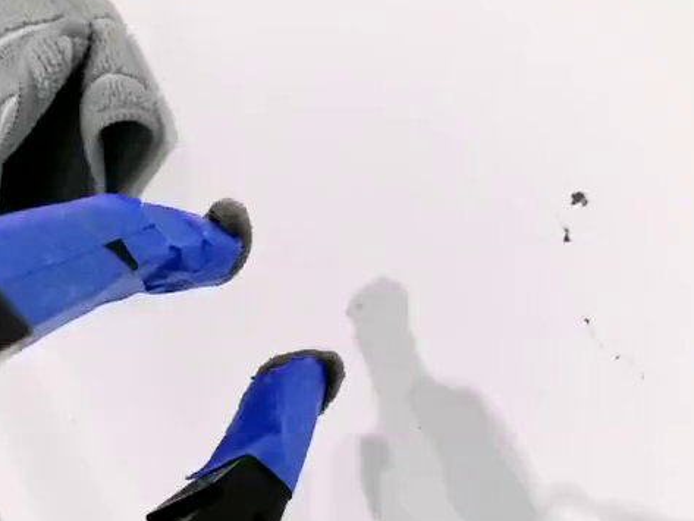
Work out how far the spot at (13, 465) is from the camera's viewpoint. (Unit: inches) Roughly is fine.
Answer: 11 inches.
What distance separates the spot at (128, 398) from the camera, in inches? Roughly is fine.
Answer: 9 inches.
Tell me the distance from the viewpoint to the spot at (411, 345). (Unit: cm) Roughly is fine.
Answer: 17 centimetres.
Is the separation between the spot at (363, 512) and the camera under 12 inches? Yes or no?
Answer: Yes.
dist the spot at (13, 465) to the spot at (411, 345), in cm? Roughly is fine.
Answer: 20 centimetres.
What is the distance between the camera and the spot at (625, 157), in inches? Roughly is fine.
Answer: 6 inches.
